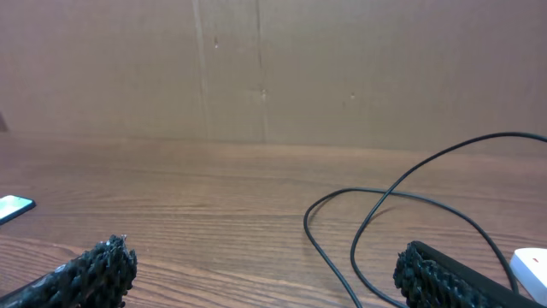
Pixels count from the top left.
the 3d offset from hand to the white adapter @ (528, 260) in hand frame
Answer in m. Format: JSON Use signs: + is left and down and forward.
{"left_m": -0.262, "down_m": 0.146, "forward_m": 0.141}
